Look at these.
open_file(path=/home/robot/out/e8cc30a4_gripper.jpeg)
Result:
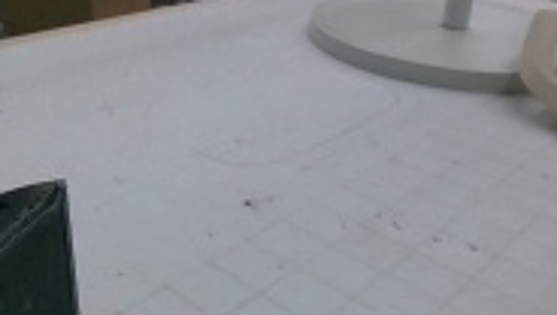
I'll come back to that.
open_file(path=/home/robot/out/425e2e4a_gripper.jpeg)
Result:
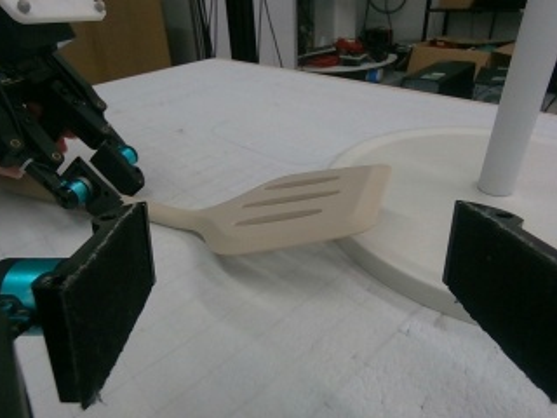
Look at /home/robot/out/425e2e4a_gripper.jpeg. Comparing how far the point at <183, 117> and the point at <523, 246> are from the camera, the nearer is the point at <523, 246>.
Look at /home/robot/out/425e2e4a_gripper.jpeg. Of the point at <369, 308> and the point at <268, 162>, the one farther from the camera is the point at <268, 162>.
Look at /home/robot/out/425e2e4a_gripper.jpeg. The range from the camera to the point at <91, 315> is 0.07 metres.
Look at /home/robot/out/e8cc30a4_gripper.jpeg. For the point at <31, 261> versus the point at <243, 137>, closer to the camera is the point at <31, 261>.
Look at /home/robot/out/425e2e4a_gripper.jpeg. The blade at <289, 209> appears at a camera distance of 0.19 metres.
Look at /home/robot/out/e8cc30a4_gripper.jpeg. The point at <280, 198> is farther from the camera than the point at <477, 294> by 0.05 metres.
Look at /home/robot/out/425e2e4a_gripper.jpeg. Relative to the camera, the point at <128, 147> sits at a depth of 0.26 metres.
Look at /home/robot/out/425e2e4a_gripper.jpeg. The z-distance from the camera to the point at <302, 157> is 0.32 metres.
